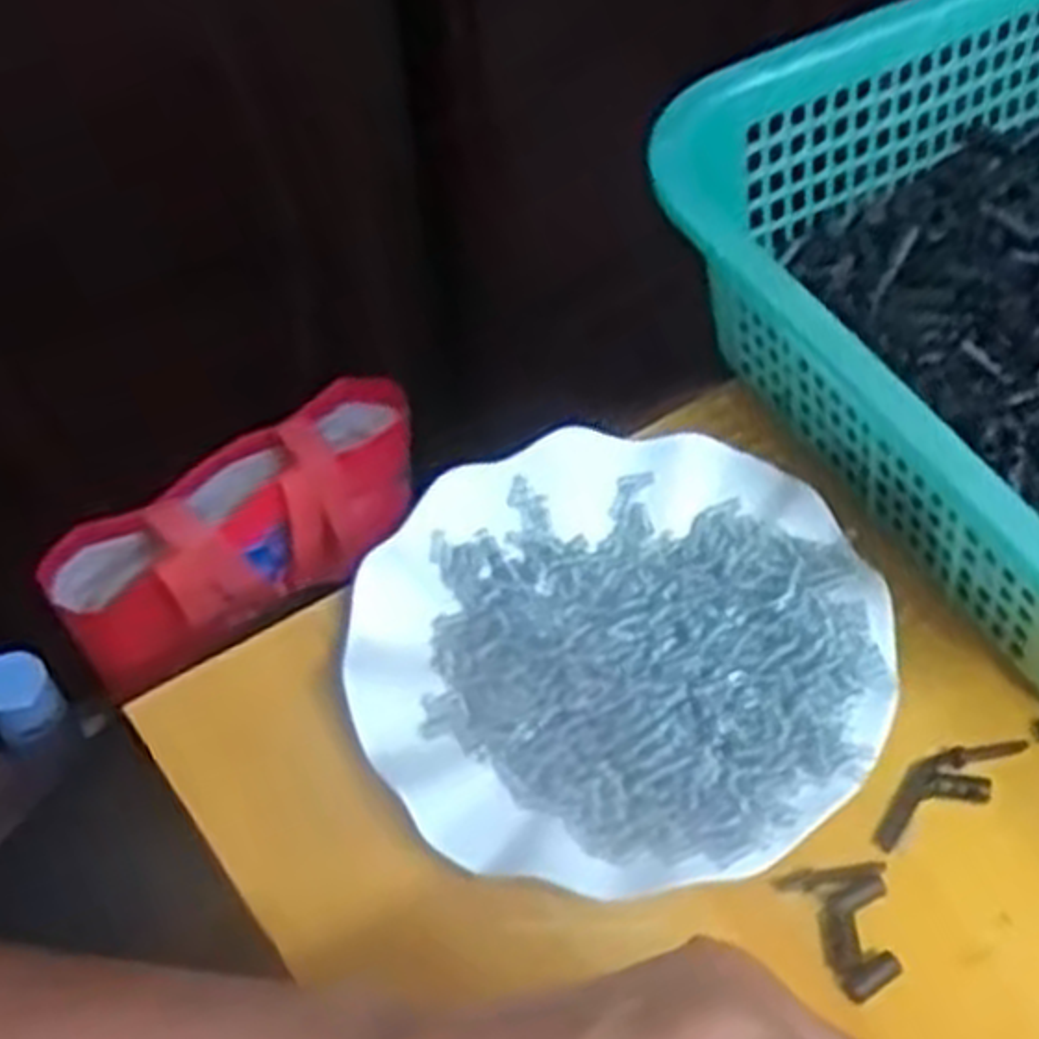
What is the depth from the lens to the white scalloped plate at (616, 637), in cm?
49.9
